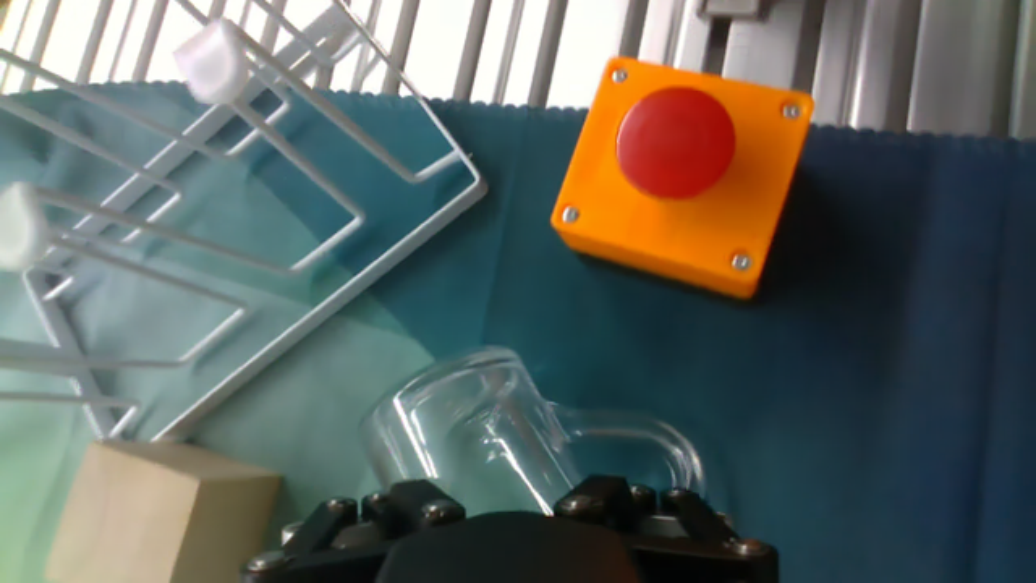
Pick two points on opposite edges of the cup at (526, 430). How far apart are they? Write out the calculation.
Physical size ≈ 13.7 cm
Opposite edges: (361, 430), (675, 430)
Size in the image = 675 − 361 = 314 px
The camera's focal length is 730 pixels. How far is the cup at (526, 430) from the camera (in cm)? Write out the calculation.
Distance from the camera = focal length × physical size ÷ size in the image = 730 × 13.7 ÷ 314 = 31.9 cm
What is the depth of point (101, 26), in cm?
43.5
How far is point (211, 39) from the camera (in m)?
0.208
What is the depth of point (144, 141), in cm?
39.5
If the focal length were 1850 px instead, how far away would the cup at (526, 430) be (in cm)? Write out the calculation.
Distance from the camera = focal length × physical size ÷ size in the image = 1850 × 13.7 ÷ 314 = 80.7 cm
